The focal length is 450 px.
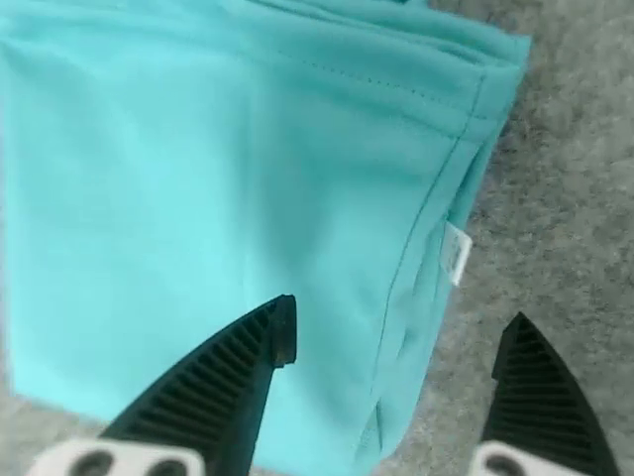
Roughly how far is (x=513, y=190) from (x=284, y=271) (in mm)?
81

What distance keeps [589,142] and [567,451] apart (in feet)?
0.339

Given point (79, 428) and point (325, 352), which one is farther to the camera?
point (79, 428)

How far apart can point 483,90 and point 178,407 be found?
113 millimetres

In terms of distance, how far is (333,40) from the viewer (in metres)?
0.132

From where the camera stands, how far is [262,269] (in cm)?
15.6

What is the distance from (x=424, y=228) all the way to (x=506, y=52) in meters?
0.058

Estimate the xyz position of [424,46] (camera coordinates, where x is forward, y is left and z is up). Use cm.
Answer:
(12.9, -2.8, 5.5)

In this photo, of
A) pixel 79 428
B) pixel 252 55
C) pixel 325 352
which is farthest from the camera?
pixel 79 428

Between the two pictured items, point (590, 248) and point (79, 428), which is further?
point (79, 428)

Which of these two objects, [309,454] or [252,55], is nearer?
[252,55]

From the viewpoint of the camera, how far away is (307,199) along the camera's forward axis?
0.147m

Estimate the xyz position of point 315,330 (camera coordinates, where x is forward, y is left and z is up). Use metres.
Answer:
(0.158, 0.004, -0.033)

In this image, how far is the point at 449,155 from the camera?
0.135 meters

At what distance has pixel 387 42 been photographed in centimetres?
13.0

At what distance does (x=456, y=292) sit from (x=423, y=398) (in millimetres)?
45

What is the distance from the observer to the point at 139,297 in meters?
0.165

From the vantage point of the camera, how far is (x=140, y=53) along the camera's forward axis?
5.60 inches

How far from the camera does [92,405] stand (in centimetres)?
17.9

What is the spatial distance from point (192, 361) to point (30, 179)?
106 mm

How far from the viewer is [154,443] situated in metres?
0.078

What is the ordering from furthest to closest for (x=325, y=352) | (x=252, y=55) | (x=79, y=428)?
(x=79, y=428)
(x=325, y=352)
(x=252, y=55)

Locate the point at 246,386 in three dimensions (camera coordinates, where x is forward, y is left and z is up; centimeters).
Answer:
(9.5, 1.7, -3.1)
